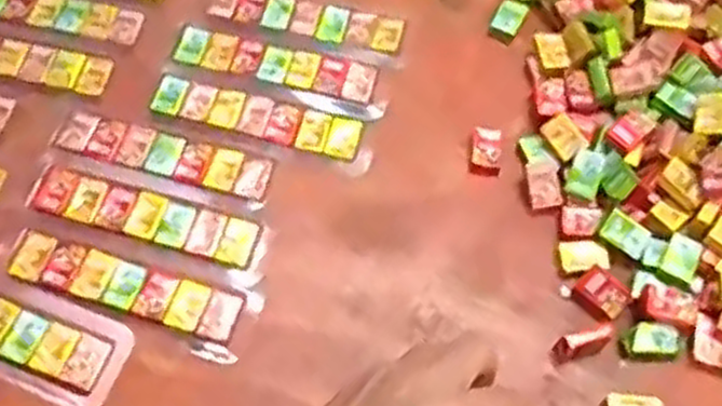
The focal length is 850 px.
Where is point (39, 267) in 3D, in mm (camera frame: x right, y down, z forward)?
(-164, 33, 428)

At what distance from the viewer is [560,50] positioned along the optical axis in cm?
50.5

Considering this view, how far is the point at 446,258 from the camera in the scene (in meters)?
0.46

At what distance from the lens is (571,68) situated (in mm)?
498

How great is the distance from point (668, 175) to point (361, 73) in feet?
0.59

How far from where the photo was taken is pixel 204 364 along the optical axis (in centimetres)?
41.5

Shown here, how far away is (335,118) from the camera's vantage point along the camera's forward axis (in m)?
0.48

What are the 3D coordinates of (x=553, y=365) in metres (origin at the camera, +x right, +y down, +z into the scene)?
(0.096, 0.082, 0.431)

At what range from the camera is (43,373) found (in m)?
0.40

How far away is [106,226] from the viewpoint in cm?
44.2

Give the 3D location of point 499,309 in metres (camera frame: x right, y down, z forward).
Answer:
(0.072, 0.055, 0.444)

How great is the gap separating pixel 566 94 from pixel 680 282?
122mm

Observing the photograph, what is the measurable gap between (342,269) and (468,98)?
0.13 m

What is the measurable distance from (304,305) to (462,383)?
100mm

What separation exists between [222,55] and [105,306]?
0.17 metres

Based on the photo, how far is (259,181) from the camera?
1.510ft

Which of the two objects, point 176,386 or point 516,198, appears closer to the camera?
point 176,386

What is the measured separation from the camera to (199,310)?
42.5cm

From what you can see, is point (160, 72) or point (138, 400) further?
point (160, 72)

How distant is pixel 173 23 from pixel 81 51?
0.06 meters
